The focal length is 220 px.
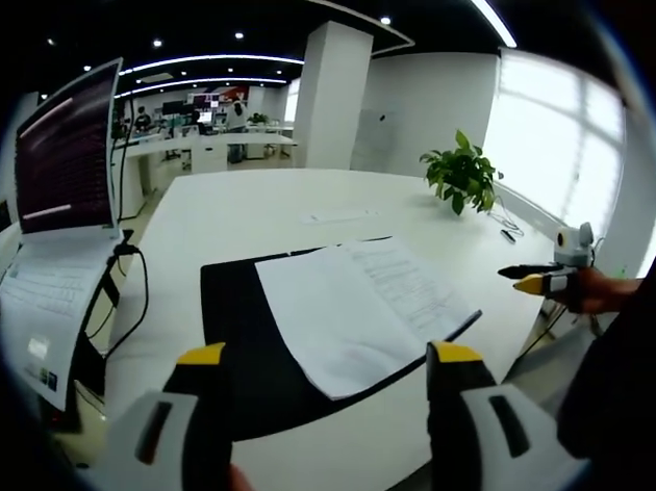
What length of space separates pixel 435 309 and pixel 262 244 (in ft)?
1.245

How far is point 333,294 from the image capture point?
369mm

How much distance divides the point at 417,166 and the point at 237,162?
354.9 cm

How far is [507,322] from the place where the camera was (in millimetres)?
345

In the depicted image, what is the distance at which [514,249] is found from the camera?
2.341ft

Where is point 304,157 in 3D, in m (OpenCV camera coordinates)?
(-0.322, -1.209, 2.837)

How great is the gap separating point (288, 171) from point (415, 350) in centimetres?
99.9

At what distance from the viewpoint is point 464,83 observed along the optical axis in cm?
177.2

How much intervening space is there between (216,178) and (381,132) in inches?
119.00

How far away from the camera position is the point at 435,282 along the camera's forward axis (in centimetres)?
42.7

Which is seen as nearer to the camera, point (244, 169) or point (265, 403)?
point (265, 403)

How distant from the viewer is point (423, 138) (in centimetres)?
253.2

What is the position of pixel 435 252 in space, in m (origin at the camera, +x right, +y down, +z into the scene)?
(0.302, 0.019, 0.564)

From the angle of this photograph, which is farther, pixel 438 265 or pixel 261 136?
pixel 261 136

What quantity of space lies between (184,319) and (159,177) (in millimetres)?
4152

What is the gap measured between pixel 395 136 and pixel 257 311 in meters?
3.315

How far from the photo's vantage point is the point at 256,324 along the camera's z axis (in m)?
0.297

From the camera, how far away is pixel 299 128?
2.796 meters

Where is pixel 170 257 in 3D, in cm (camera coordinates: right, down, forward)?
(-33.5, 2.5, 37.9)

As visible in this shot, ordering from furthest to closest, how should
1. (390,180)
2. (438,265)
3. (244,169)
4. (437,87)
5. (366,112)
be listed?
(244,169) → (366,112) → (437,87) → (390,180) → (438,265)

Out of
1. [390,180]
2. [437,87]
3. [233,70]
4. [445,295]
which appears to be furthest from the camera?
[233,70]

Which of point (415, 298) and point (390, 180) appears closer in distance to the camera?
point (415, 298)

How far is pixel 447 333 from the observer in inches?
12.10
